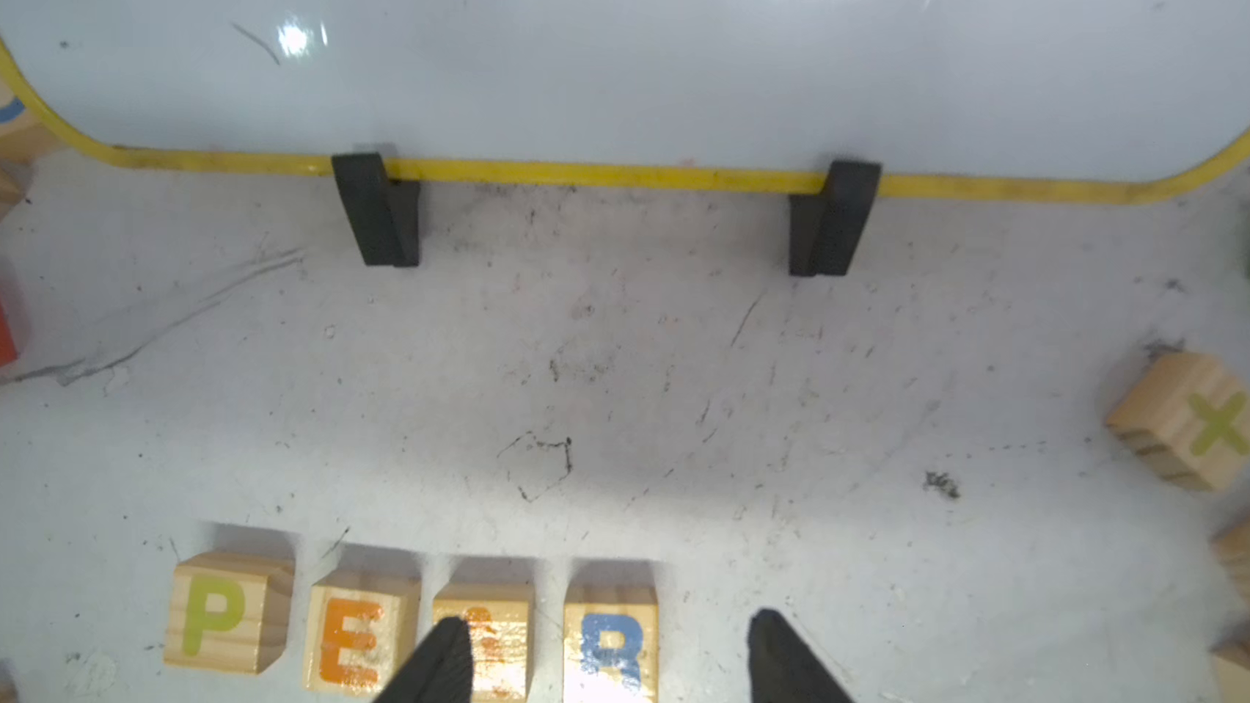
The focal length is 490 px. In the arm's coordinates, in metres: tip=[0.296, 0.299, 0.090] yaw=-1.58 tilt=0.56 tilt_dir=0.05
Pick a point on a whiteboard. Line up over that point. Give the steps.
Whiteboard: pixel (982, 53)
Going straight down, the gripper lands at: (615, 540)
Error right in the picture ≈ 0.093 m
Error up in the picture ≈ 0.125 m
Picture right, in the arm's axes = (cos(yaw), sin(yaw)) = (cos(-1.58), sin(-1.58)) = (-0.009, -1.000)
Picture up, in the arm's axes = (-sin(yaw), cos(yaw)) = (1.000, -0.009)
Move = error right * picture right + error up * picture up = 0.093 * (-0.009, -1.000) + 0.125 * (1.000, -0.009) = (0.124, -0.094) m
Target = tip + move = (0.296, 0.299) + (0.124, -0.094) = (0.420, 0.205) m
Distance to move = sqrt(0.124^2 + (-0.094)^2) = 0.156 m
Lined up to begin with (within 0.02 m)? 0.156 >= 0.02, so no
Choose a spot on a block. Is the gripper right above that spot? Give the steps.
Block: pixel (229, 606)
Going straight down, the gripper lands at: (615, 540)
Error right in the picture ≈ -0.120 m
Error up in the picture ≈ -0.017 m
Picture right, in the arm's axes = (cos(yaw), sin(yaw)) = (cos(-1.58), sin(-1.58)) = (-0.009, -1.000)
Picture up, in the arm's axes = (-sin(yaw), cos(yaw)) = (1.000, -0.009)
Move = error right * picture right + error up * picture up = -0.120 * (-0.009, -1.000) + (-0.017) * (1.000, -0.009) = (-0.016, 0.120) m
Target = tip + move = (0.296, 0.299) + (-0.016, 0.120) = (0.280, 0.419) m
Distance to move = sqrt((-0.016)^2 + 0.120^2) = 0.121 m
Lined up (within 0.02 m)? 0.121 >= 0.02, so no
